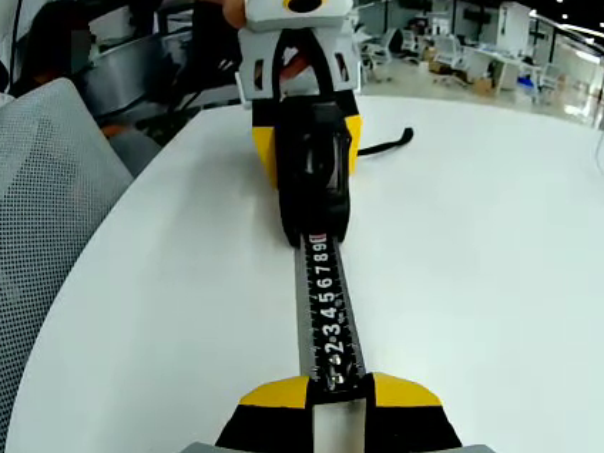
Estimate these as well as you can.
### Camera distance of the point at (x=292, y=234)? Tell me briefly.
0.19 meters from the camera.

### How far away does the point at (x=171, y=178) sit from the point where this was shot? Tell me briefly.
Roughly 0.29 meters.

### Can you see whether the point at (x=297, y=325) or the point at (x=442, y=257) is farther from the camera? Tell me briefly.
The point at (x=442, y=257) is farther.

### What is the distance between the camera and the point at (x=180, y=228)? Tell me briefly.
That's 0.22 meters.

